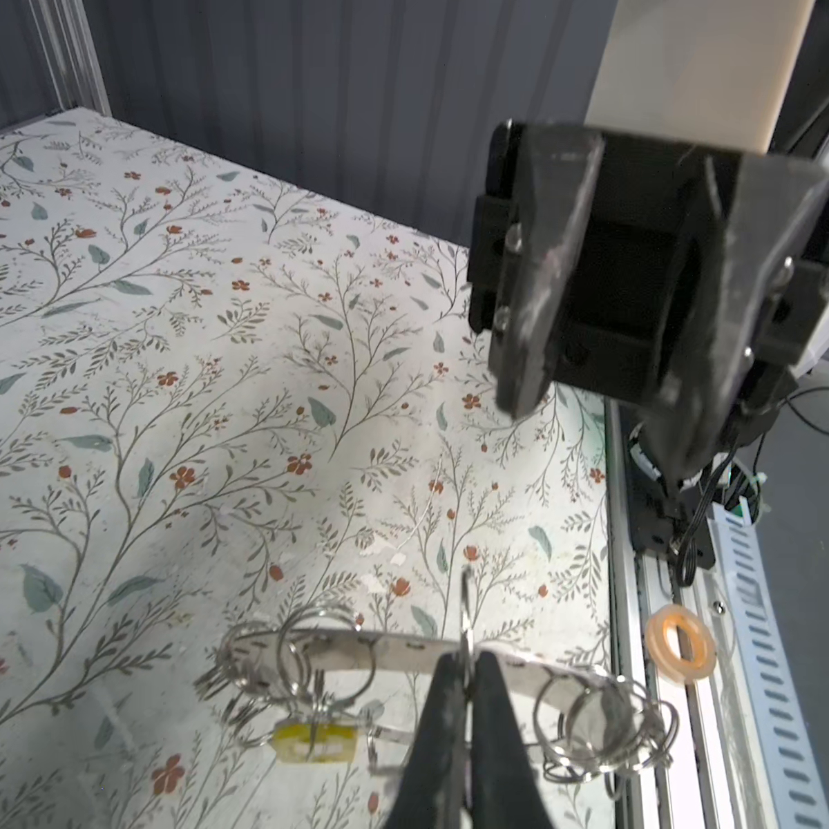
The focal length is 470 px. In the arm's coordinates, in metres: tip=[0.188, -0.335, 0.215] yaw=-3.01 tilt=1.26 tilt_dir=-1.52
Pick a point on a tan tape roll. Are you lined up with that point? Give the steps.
Tan tape roll: at (673, 620)
Spot straight below the gripper: (370, 821)
Gap right in the image: about 0.206 m
Gap up in the image: about 0.108 m
Image right, in the arm's axes = (cos(yaw), sin(yaw)) = (cos(-3.01), sin(-3.01)) = (-0.991, -0.131)
Image up, in the arm's axes = (-sin(yaw), cos(yaw)) = (0.131, -0.991)
Move = gap right * image right + gap up * image up = 0.206 * (-0.991, -0.131) + 0.108 * (0.131, -0.991) = (-0.190, -0.134) m
Target = tip + move = (0.188, -0.335) + (-0.190, -0.134) = (-0.002, -0.469) m
Length of the move = sqrt((-0.190)^2 + (-0.134)^2) = 0.232 m
Lined up (within 0.02 m)? 0.232 >= 0.02, so no
